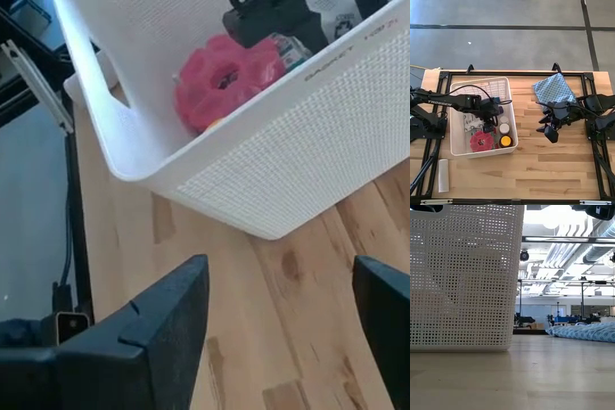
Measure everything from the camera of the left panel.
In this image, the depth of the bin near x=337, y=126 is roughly 24 cm.
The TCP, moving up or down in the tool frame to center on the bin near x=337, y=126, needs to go 2 cm up.
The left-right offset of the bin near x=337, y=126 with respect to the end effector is 5 cm right.
